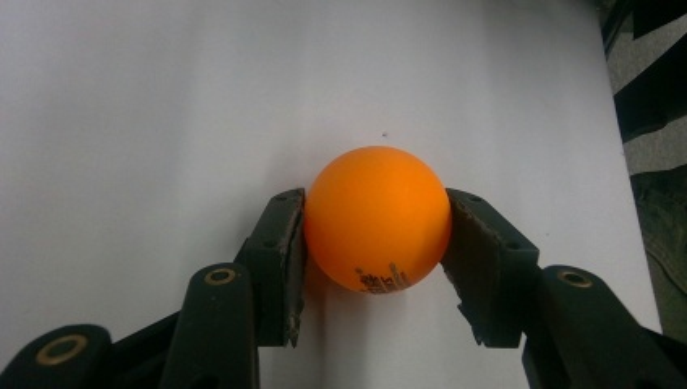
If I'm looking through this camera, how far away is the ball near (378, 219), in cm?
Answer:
7.1 cm.
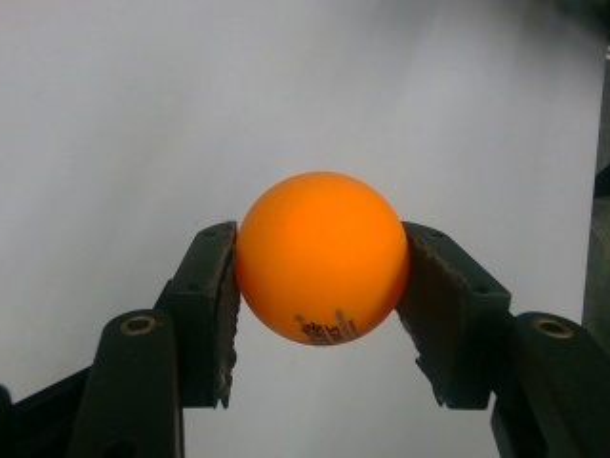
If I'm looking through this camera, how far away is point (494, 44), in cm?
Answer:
34.6 cm.
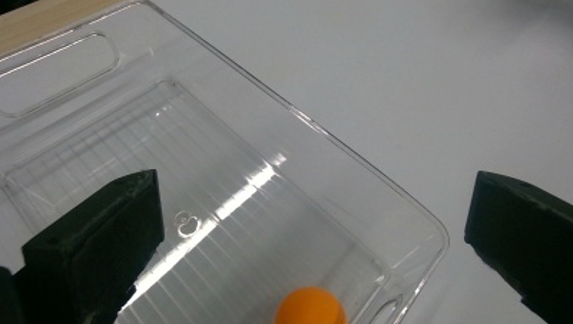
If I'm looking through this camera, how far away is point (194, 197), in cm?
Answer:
23.5 cm.
